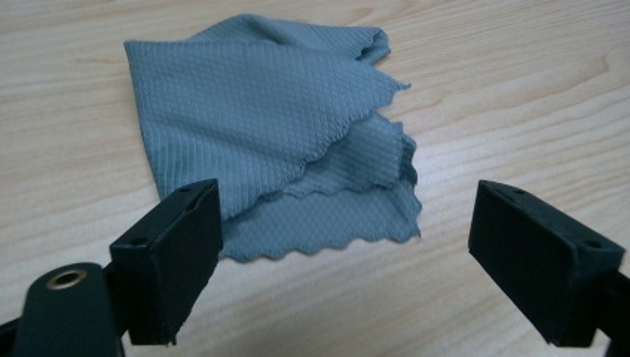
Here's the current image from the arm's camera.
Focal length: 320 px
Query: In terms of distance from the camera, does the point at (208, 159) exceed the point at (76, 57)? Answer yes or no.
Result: No
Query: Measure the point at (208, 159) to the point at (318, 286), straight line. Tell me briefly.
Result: I get 7.6 centimetres.
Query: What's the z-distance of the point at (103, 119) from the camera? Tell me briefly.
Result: The depth is 16.4 centimetres.
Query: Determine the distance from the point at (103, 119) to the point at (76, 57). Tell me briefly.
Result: Just about 5.6 centimetres.
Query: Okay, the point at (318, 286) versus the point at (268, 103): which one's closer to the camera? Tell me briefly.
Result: Going with the point at (318, 286).
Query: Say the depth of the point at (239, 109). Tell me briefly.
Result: Roughly 15.6 centimetres from the viewpoint.
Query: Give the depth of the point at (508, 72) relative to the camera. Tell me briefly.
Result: I'd say 20.3 centimetres.
